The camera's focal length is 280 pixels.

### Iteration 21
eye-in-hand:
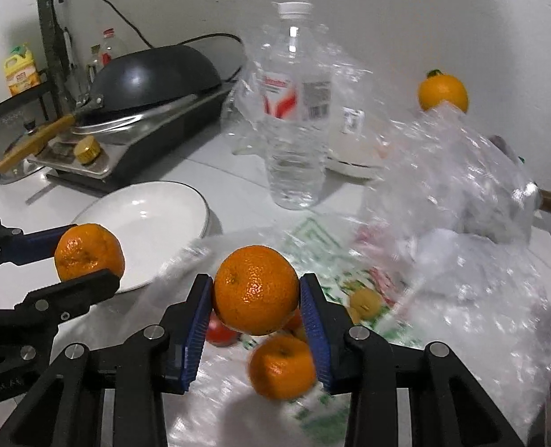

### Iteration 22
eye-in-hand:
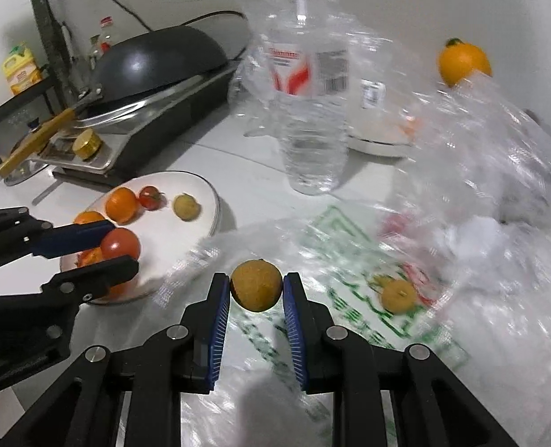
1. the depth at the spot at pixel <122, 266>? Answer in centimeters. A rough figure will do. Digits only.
14
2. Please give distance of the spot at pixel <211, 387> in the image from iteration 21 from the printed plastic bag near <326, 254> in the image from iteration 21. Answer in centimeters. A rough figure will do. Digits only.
15
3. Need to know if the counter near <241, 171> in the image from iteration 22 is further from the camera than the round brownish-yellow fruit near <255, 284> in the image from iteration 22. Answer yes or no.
Yes
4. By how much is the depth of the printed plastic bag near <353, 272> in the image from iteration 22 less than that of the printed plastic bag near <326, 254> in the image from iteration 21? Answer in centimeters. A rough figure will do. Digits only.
3
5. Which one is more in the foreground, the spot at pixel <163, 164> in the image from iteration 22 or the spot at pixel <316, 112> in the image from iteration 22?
spot at pixel <316, 112> in the image from iteration 22
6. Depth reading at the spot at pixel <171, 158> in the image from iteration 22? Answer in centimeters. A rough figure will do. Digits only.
38
